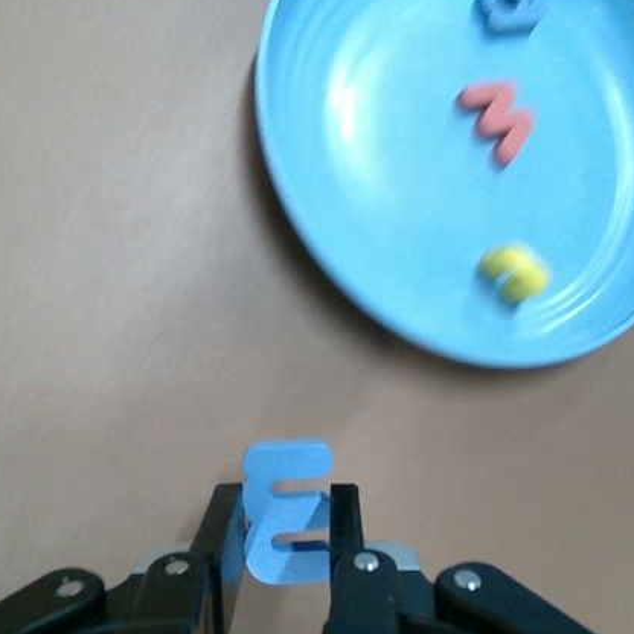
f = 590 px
Q: Seen from the camera, which is farther off, the yellow letter at pixel 515,268 or the dark blue letter at pixel 506,2?
A: The dark blue letter.
Q: How far away does the red letter at pixel 500,119 sit from the point where this was shot? A rough figure will do.
A: Roughly 25 centimetres.
Q: Not the pixel distance, the real one: how far is the yellow letter at pixel 515,268 from the red letter at pixel 500,119? A rough figure will do.
A: Roughly 7 centimetres.
Q: Give me the range from the camera to the sky blue plate. A rough figure will do.
A: Roughly 24 centimetres.
